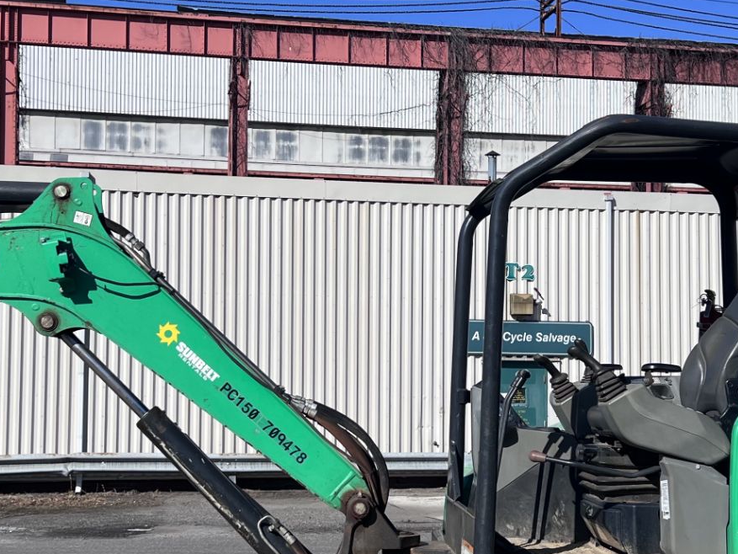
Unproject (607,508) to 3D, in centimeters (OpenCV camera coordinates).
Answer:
(99, 95, 506)

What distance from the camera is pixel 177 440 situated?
541cm

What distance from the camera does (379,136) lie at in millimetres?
35088

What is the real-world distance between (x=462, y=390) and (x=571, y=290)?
504 inches

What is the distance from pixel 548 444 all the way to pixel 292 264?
12.3 metres

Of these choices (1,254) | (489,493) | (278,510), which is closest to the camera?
(489,493)

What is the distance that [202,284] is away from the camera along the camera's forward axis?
1730cm

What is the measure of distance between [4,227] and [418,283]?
12.8 meters

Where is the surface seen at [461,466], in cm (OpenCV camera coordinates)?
(42, 85, 553)

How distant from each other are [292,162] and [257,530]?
98.1ft

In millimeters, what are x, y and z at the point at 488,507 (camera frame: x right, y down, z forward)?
(428, 826, 4391)

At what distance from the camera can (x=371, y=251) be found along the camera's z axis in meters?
17.7

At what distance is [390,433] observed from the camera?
17.5 metres

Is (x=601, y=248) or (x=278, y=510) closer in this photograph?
(x=278, y=510)

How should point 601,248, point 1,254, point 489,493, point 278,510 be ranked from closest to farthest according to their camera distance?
1. point 489,493
2. point 1,254
3. point 278,510
4. point 601,248

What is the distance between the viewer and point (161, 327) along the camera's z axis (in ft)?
17.0

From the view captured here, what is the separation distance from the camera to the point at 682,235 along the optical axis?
1842cm

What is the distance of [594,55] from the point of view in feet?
113

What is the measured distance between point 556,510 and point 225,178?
12.7 metres

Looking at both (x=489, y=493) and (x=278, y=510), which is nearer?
(x=489, y=493)

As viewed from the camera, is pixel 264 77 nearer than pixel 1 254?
No

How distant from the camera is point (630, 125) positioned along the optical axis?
448 centimetres

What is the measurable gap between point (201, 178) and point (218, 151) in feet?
55.3
